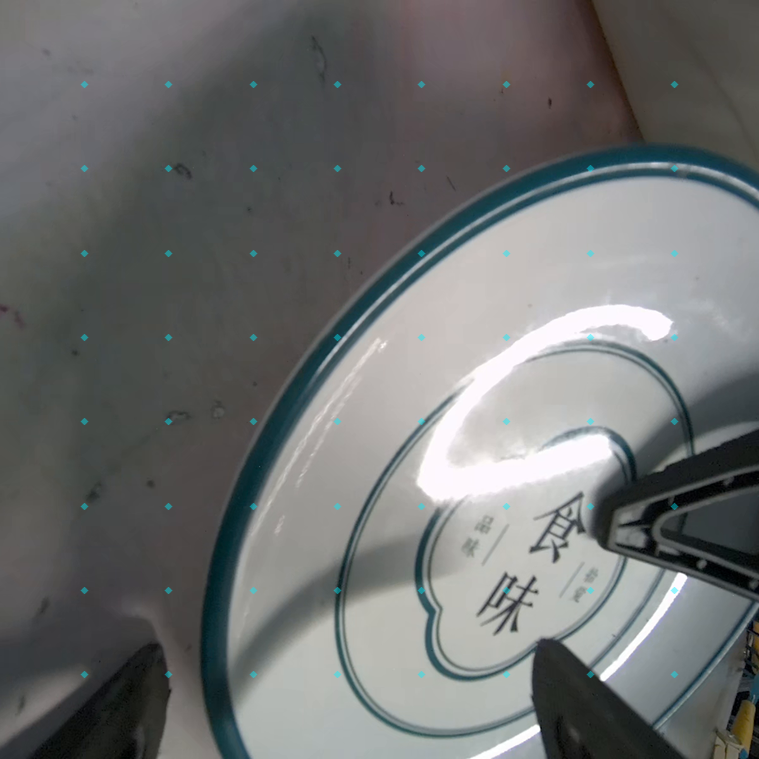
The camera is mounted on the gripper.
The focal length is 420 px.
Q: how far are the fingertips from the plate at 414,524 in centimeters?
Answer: Close to 2.9 cm.
